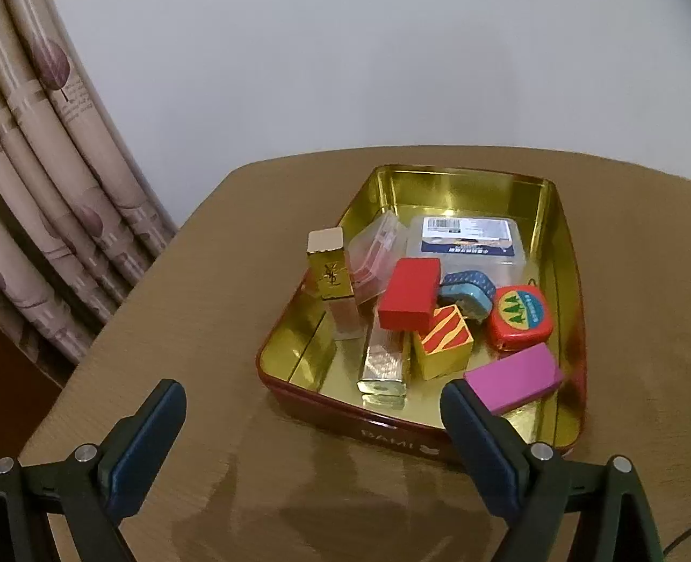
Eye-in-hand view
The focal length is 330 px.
[request] Not the pixel distance, the real one: how far is the surface at (244, 291) from the surface at (287, 421)? (Unit: inches)
[reply] roughly 6 in
[request] What's the distance to the surface at (192, 413) from the camera position? (Unit: inches)
[reply] roughly 9 in
[request] what depth is the surface at (352, 241) at
(Unit: inches)
[reply] roughly 11 in
[request] How far does the camera sit from the surface at (410, 59)? (Unit: inches)
[reply] roughly 14 in
[request] How far away from the viewer does the surface at (148, 428) sit? (Unit: inches)
[reply] roughly 3 in
